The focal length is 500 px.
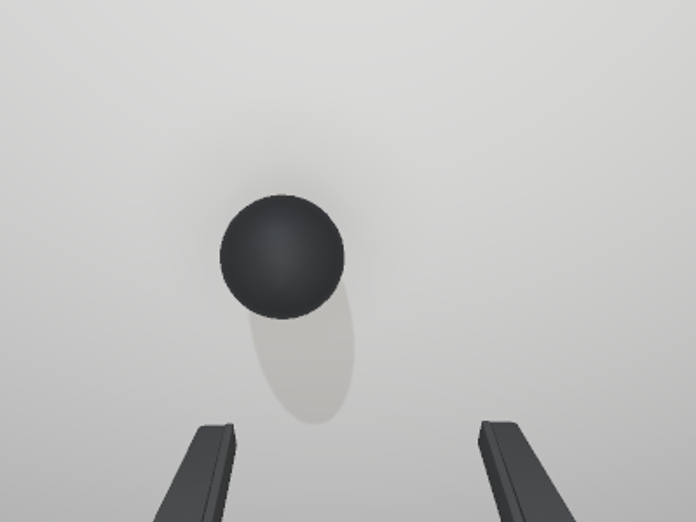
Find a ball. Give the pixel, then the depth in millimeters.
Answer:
(281, 257), 164 millimeters

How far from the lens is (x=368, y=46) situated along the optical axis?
0.174 metres

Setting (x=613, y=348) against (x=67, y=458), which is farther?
(x=67, y=458)

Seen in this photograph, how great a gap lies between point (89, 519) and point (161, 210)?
8.42 inches

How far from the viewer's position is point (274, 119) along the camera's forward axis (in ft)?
0.605

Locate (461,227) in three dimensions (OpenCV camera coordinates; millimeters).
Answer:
(47, -14, 210)

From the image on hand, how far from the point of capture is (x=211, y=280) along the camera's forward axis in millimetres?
217

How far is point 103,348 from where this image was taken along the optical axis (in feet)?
0.762

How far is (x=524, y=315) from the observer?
233 millimetres

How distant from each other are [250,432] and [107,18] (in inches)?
7.81

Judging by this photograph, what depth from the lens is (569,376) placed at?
0.829ft

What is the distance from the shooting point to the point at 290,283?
0.545ft

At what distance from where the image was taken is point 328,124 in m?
0.186

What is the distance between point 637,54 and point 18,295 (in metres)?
0.263

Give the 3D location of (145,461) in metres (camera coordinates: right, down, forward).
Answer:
(-0.111, 0.110, 0.272)

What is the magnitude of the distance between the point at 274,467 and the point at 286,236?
168 mm
